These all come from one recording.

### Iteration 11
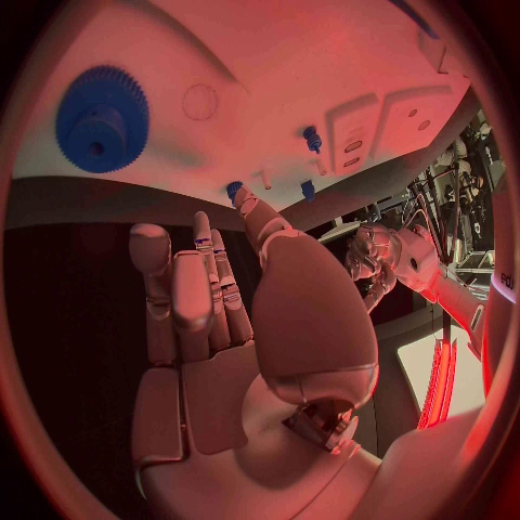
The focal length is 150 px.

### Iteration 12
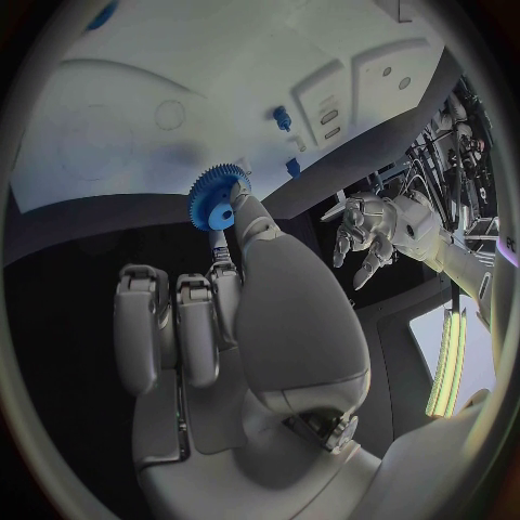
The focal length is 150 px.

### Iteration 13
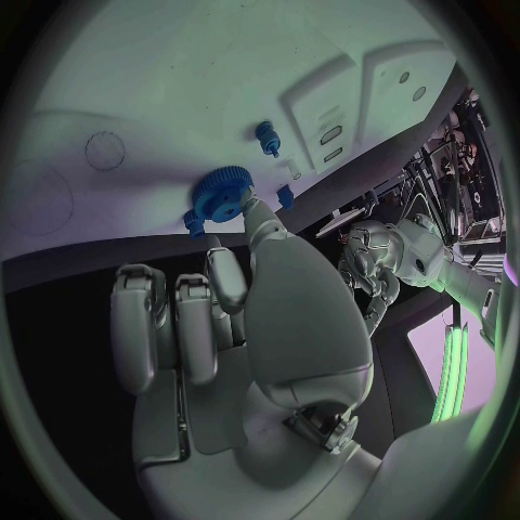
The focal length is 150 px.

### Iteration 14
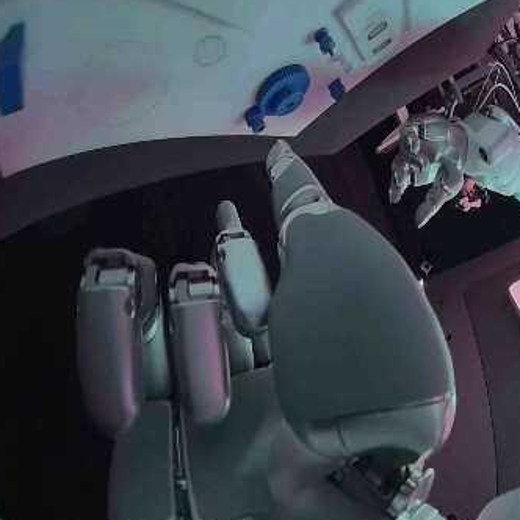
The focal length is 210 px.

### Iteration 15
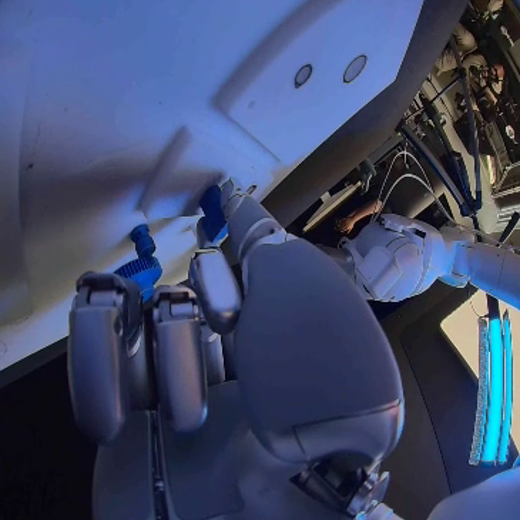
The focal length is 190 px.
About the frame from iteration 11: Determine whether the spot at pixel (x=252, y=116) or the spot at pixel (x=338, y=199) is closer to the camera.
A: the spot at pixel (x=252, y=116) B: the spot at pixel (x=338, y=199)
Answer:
A: the spot at pixel (x=252, y=116)
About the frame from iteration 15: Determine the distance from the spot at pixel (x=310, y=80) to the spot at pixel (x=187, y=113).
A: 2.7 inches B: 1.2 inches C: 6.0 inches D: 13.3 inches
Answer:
A: 2.7 inches
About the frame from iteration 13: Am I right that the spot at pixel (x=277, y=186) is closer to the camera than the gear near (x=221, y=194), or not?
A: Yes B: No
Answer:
B: No
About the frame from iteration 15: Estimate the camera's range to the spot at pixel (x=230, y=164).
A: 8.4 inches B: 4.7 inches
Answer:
B: 4.7 inches
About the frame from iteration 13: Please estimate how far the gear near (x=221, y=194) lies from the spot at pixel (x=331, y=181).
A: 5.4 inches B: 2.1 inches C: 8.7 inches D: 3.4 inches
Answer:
C: 8.7 inches
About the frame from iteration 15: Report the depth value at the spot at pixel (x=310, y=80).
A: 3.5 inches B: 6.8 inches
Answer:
A: 3.5 inches
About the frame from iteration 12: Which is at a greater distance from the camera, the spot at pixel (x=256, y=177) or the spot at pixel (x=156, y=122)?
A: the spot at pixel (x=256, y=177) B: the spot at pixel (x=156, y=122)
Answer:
A: the spot at pixel (x=256, y=177)
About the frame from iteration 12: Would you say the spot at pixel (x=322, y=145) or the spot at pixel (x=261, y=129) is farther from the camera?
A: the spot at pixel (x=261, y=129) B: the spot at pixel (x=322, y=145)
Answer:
B: the spot at pixel (x=322, y=145)
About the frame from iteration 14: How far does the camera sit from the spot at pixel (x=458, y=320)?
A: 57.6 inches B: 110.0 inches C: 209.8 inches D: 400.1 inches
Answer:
A: 57.6 inches
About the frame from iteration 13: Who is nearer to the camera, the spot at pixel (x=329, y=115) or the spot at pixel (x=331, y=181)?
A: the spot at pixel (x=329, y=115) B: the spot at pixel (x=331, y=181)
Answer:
A: the spot at pixel (x=329, y=115)
